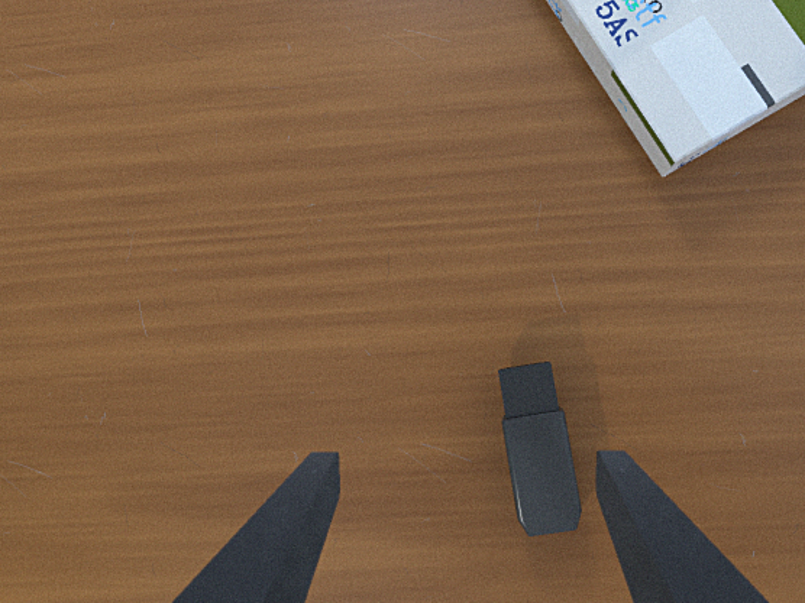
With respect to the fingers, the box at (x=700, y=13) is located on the right.
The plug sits 0.22 metres from the camera.
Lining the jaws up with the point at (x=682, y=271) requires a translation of 0.08 metres to the right and 0.02 metres up.
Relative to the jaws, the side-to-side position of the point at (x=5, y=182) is 0.19 metres to the left.
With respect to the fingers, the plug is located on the right.
